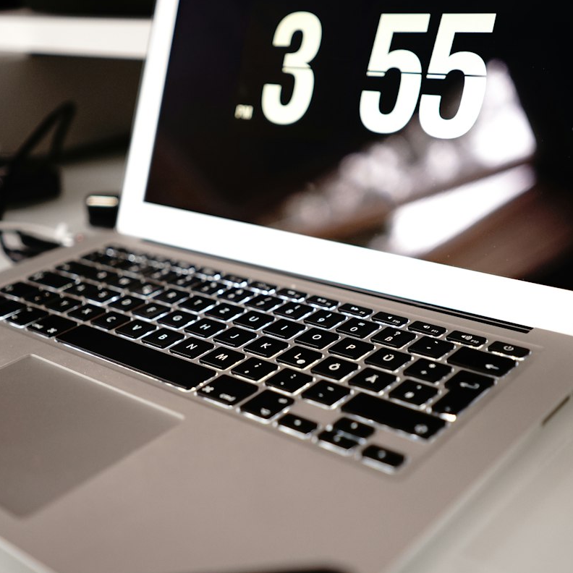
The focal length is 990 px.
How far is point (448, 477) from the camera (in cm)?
40.0
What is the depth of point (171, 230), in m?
0.64
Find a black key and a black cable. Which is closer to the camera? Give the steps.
Black key: pixel (137, 357), depth: about 50.5 cm
Black cable: pixel (15, 166), depth: about 77.5 cm
Comparison: 50.5 < 77.5
Closer: black key
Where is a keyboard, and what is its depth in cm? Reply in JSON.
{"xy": [265, 350], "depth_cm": 49.7}
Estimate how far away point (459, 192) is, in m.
0.53
